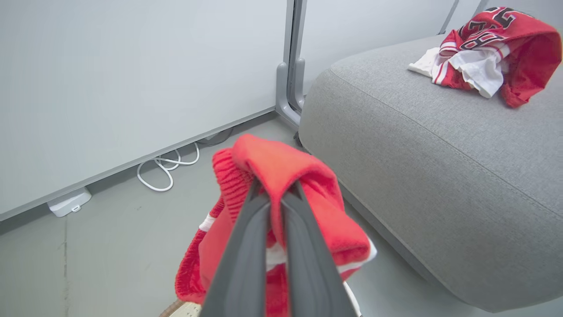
<question>camera to the spot at (436, 207) distance pls
(in mm) No need to be exact.</question>
<answer>~336 millimetres</answer>
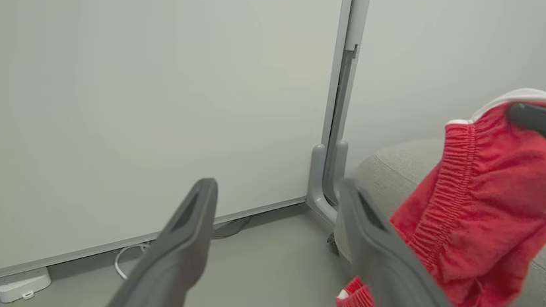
<question>camera to the spot at (247, 179) distance pls
(in mm) No need to be exact.</question>
<answer>~808 millimetres</answer>
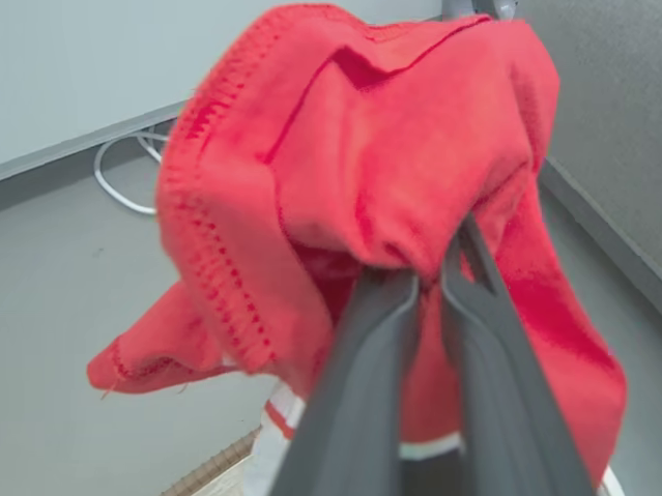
<question>camera to the spot at (608, 270) distance pls
(in mm) No need to be exact.</question>
<answer>~542 millimetres</answer>
